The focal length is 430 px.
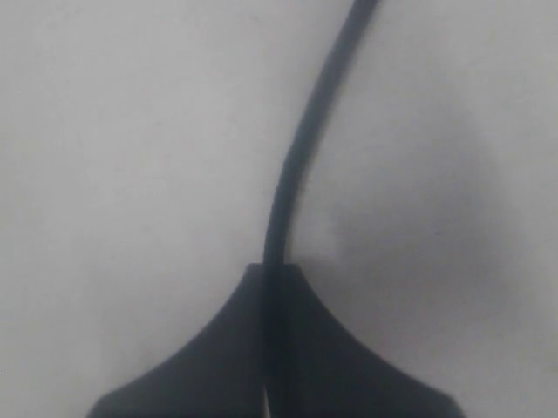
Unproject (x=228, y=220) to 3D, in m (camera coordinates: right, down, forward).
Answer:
(-0.015, 0.010, 0.136)

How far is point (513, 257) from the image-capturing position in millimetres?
119

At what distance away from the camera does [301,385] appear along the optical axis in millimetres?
61

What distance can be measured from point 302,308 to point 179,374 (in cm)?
3.3

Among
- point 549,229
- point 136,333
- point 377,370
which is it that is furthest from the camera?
point 136,333

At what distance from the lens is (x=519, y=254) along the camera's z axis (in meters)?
0.119

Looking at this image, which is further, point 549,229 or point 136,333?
point 136,333

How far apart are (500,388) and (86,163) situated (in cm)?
14.4

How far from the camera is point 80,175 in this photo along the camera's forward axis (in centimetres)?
14.7

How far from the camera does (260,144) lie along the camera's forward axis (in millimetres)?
134

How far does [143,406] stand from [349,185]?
89mm

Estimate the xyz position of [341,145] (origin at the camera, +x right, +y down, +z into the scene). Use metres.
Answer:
(0.019, -0.013, 0.129)

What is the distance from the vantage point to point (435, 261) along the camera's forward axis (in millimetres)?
123

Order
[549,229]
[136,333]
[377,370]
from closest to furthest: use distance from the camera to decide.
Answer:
[377,370] < [549,229] < [136,333]

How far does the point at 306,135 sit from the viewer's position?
131mm

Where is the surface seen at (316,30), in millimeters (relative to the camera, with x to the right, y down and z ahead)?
(12, -49, 132)

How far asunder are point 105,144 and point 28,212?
1.46 inches

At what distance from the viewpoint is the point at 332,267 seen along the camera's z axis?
129mm

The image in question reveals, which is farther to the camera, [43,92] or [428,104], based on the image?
[43,92]

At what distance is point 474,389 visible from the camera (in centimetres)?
12.1

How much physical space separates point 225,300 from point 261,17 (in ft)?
0.294

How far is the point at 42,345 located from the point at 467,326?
137 millimetres
